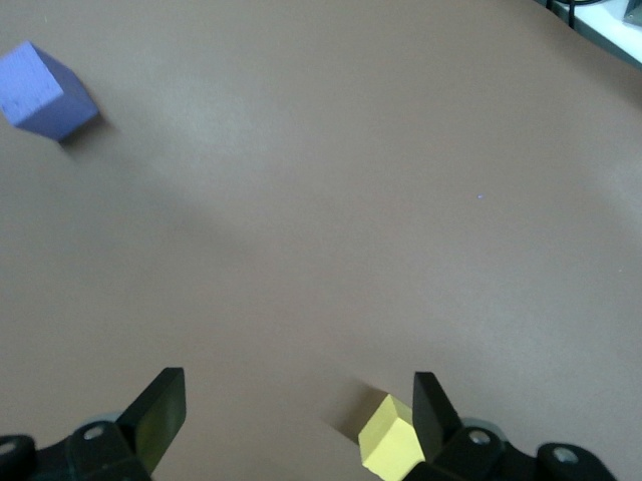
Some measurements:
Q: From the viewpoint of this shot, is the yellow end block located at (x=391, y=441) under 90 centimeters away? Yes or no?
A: Yes
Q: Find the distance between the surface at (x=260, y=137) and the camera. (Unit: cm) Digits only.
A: 42.8
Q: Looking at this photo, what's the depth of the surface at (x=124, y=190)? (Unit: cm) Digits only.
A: 43.0
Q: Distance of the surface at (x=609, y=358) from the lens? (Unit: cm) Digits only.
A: 42.7
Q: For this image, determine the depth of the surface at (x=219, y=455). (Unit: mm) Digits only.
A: 432
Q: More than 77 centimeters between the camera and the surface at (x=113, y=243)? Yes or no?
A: No
